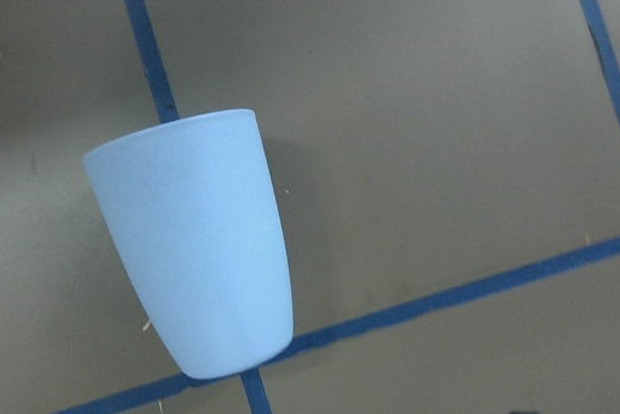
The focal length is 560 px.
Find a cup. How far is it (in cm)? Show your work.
Pixel: (183, 192)
Edges: (165, 124), (236, 372)
Apparent size = √((236 - 165)² + (372 - 124)²) = 258 px
Physical size ≈ 10.5 cm
Distance = focal length · physical size / apparent size = 560 · 10.5 / 258 = 22.8 cm
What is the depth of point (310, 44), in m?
0.299
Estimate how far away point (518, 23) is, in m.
0.307
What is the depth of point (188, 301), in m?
0.232
